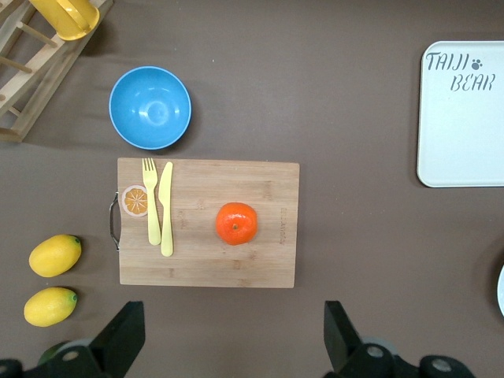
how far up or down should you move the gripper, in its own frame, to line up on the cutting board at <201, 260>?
101 mm down
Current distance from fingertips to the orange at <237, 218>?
approx. 346 mm
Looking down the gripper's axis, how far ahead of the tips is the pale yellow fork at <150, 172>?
approx. 391 mm
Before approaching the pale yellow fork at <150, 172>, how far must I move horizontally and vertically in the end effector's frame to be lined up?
178 mm to the left, 63 mm up
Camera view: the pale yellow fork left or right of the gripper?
left
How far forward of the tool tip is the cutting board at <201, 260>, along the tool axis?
approx. 401 mm
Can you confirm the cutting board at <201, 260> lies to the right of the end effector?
nope
